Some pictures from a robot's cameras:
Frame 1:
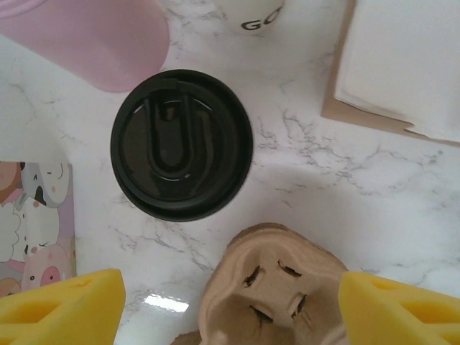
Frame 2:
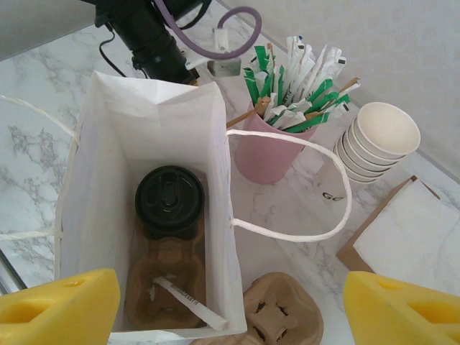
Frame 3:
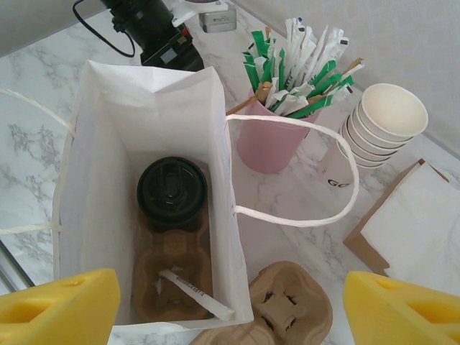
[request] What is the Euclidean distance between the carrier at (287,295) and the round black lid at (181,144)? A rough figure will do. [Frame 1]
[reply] about 161 mm
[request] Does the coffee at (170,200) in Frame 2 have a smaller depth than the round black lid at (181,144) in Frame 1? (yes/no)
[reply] no
